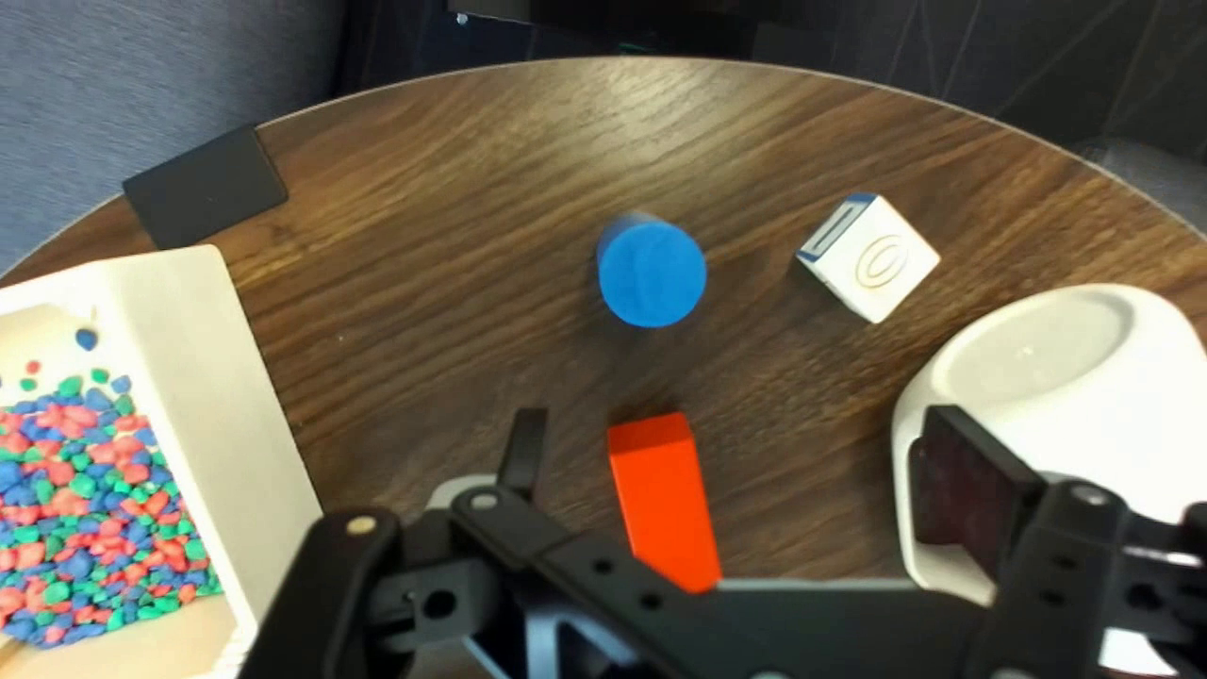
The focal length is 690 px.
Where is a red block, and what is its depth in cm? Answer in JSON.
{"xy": [665, 499], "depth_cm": 24.0}
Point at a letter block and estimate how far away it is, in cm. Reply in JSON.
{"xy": [878, 259], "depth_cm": 22.4}
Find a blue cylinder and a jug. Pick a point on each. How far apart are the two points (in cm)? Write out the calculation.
Blue cylinder: pixel (653, 273), depth ≈ 19.2 cm
Jug: pixel (1114, 397), depth ≈ 19.0 cm
Gap in the image plane ≈ 13.1 cm
Depth gap = 19.2 − 19.0 = 0.2 cm
Total distance = √(gap in the image plane² + depth gap²) = √(13.1² + 0.2²) = 13.1 cm
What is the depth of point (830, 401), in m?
0.265
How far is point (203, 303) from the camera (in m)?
0.228
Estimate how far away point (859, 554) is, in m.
0.281
